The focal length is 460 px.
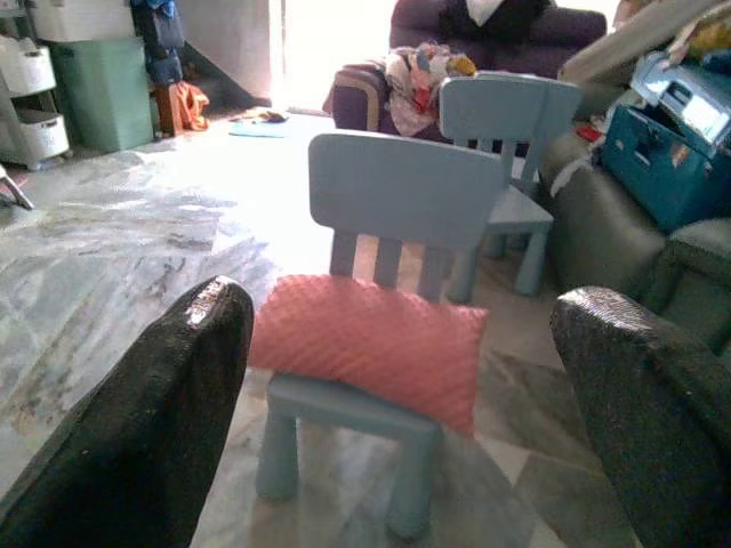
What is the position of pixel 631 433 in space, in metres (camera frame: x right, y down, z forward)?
(0.044, 0.028, 0.076)

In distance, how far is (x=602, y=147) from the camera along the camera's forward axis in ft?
4.69

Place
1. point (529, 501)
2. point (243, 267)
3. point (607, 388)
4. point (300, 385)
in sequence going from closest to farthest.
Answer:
point (607, 388)
point (300, 385)
point (529, 501)
point (243, 267)

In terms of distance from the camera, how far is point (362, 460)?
100.2 cm

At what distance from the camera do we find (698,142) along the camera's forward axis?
942mm

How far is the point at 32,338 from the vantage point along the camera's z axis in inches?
49.37

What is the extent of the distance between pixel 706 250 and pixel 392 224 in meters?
0.56

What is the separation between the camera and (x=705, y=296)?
83.3cm

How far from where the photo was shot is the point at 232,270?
1595mm

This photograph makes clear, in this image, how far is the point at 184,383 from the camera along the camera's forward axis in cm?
6.8

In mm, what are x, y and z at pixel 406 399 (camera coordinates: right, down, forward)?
(66, 212, 738)

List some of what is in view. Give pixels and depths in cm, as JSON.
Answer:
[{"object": "pink pillow", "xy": [368, 346], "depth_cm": 77.0}]

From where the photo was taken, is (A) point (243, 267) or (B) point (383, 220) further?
(A) point (243, 267)

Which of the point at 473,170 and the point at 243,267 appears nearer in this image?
the point at 473,170

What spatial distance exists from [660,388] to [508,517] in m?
1.01

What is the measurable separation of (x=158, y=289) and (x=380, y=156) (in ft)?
3.18

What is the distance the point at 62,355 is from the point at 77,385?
0.436 feet

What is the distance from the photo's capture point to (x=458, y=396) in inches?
28.88
